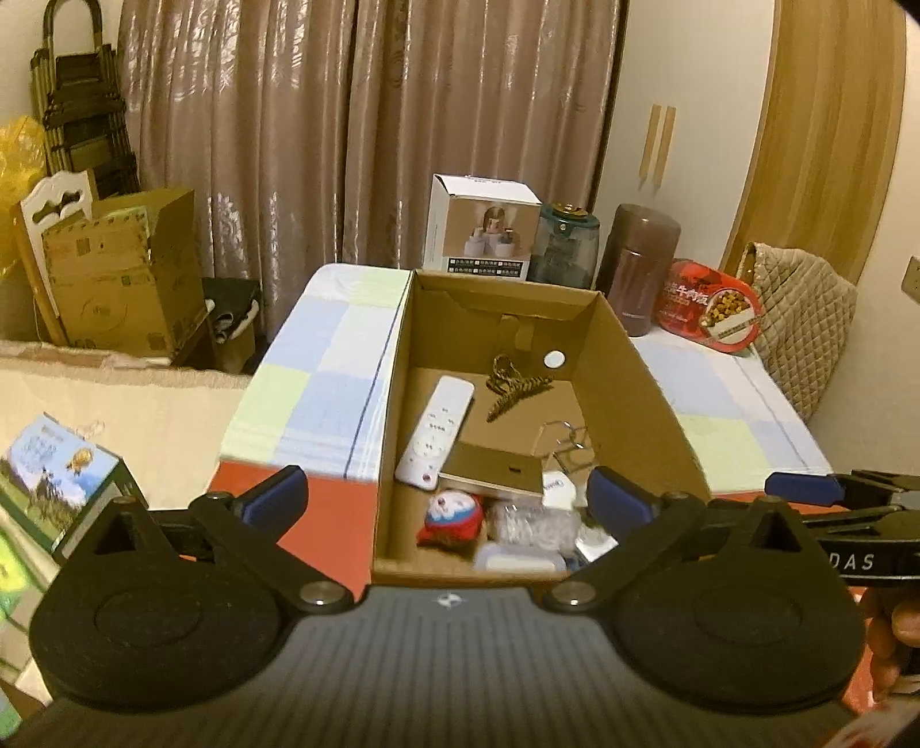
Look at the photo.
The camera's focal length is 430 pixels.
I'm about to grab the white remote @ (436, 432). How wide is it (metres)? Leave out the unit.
0.041
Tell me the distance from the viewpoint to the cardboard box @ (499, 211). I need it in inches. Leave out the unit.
21.6
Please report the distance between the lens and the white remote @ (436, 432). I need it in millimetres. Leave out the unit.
417
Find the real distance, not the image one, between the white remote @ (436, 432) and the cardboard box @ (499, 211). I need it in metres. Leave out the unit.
0.312
